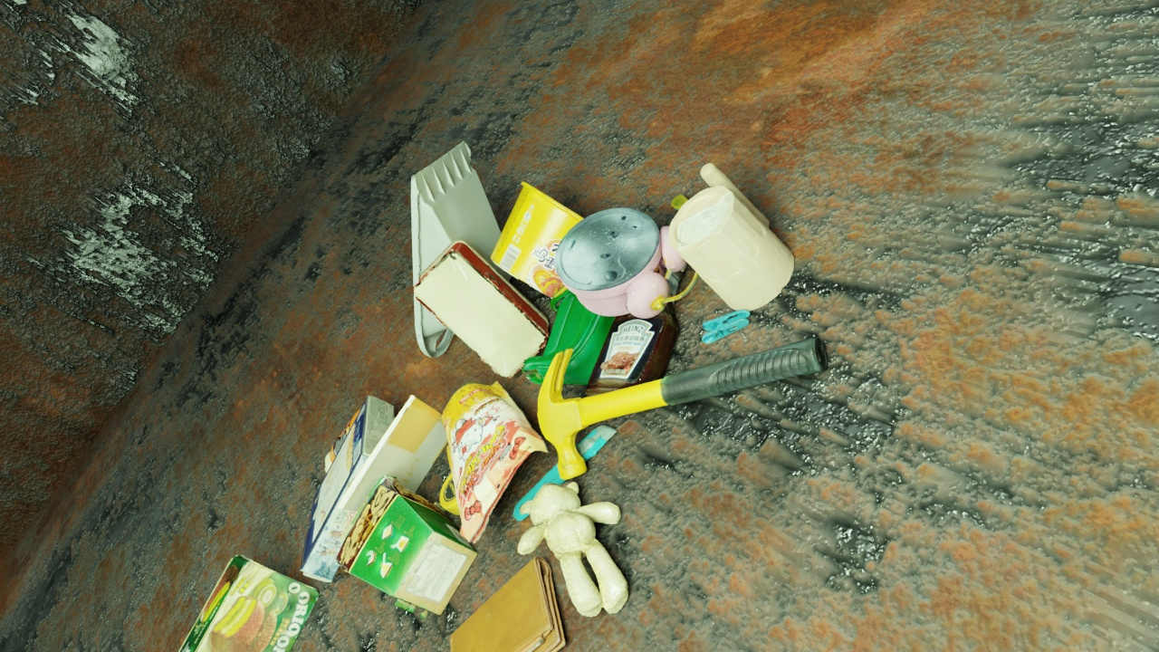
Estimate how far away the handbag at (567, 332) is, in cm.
97.3
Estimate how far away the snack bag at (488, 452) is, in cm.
93.4
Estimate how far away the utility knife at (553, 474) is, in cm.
89.1
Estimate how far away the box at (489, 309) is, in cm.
103.9
